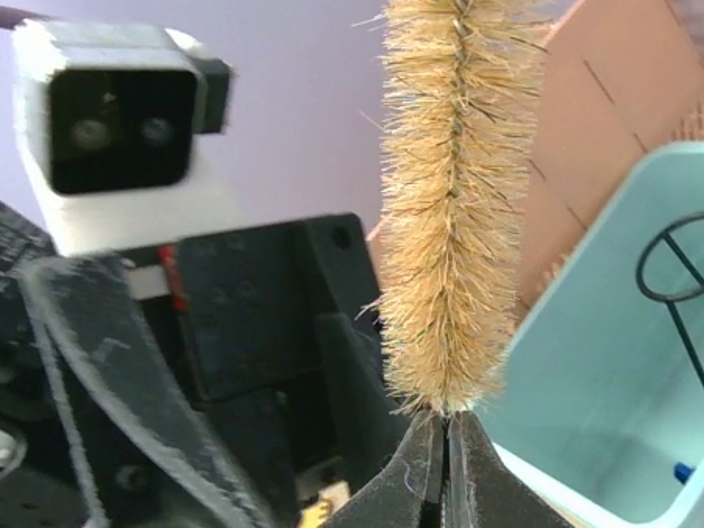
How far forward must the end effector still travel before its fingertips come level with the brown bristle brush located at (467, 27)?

20 mm along the approach axis.

